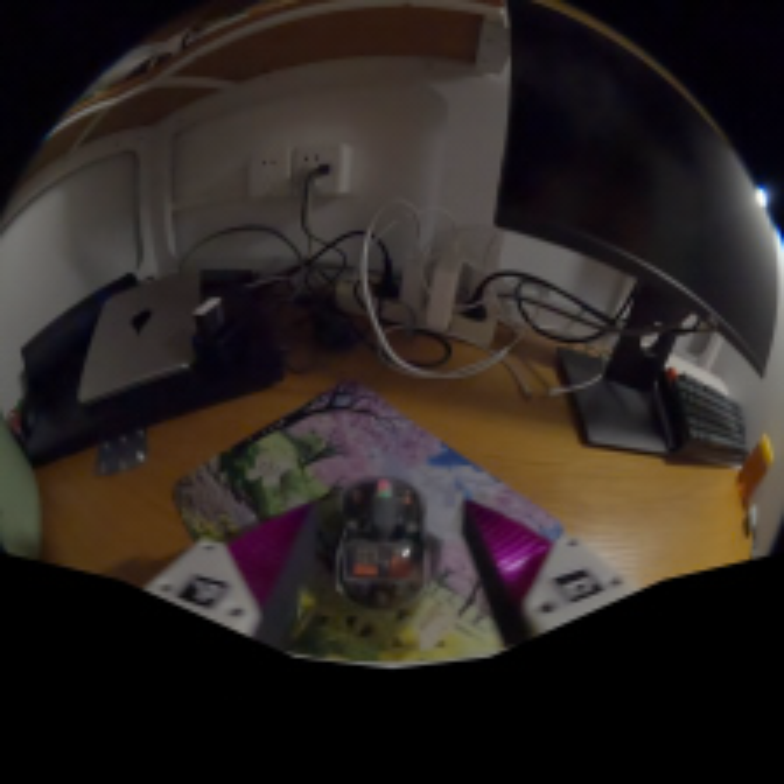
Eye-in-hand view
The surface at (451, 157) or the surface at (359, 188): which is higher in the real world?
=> surface at (451, 157)
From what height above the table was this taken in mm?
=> 210
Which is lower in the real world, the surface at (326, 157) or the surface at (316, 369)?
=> surface at (316, 369)
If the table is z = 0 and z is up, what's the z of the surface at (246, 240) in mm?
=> 81
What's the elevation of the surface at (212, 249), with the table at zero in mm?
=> 64
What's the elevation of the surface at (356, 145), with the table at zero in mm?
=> 258
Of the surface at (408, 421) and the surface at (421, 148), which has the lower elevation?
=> surface at (408, 421)
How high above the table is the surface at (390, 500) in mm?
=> 37
